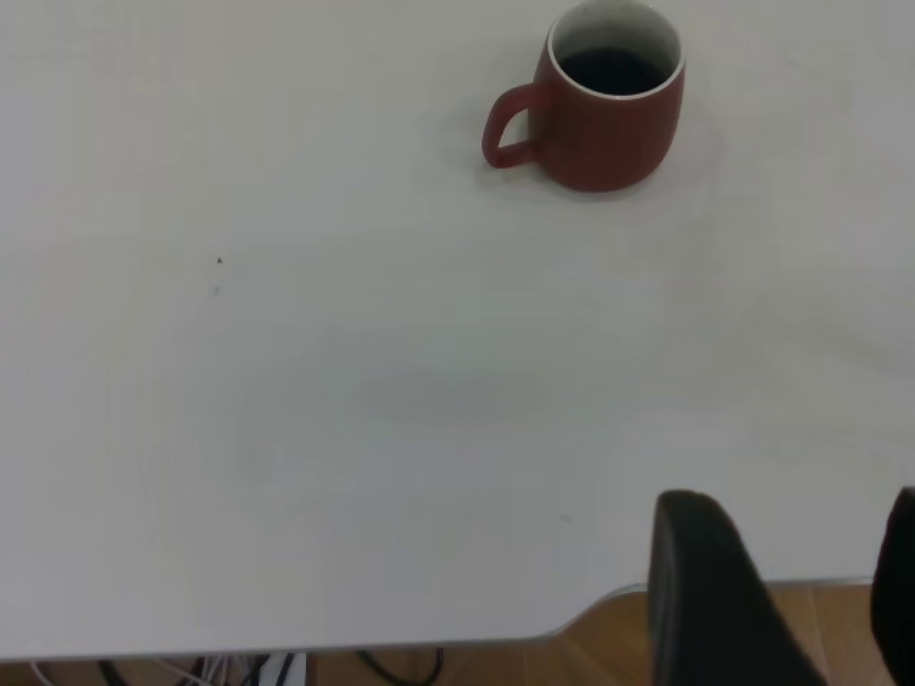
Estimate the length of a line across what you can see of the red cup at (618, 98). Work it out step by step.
Actual size ≈ 8.8 cm
Endpoints: (535, 75), (678, 116)
Apparent size = √((678 − 535)² + (116 − 75)²) = 149 px
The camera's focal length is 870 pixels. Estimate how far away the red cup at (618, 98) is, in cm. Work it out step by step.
Distance from the camera = focal length × actual size ÷ apparent size = 870 × 8.8 ÷ 149 = 51.4 cm
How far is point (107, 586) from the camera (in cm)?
45.7
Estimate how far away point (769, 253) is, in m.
0.539
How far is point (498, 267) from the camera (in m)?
0.536
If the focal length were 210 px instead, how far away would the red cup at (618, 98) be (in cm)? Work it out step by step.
Distance from the camera = focal length × actual size ÷ apparent size = 210 × 8.8 ÷ 149 = 12.4 cm
